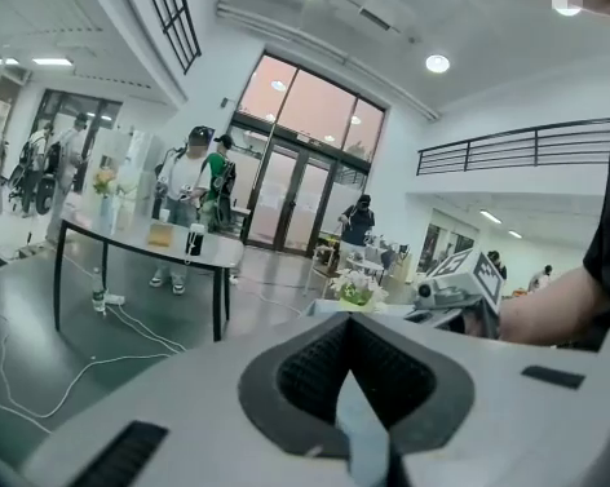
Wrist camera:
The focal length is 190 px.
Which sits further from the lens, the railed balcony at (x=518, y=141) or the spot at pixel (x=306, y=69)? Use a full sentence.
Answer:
Of the spot at pixel (x=306, y=69) and the railed balcony at (x=518, y=141), the more remote from the camera is the spot at pixel (x=306, y=69).
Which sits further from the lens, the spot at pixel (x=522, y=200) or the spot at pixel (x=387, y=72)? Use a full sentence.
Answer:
Of the spot at pixel (x=387, y=72) and the spot at pixel (x=522, y=200), the more remote from the camera is the spot at pixel (x=387, y=72).
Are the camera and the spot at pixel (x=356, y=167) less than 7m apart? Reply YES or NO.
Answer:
YES
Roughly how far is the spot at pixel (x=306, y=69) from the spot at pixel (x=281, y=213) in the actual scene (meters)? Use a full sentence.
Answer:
The spot at pixel (x=306, y=69) and the spot at pixel (x=281, y=213) are 3.62m apart.
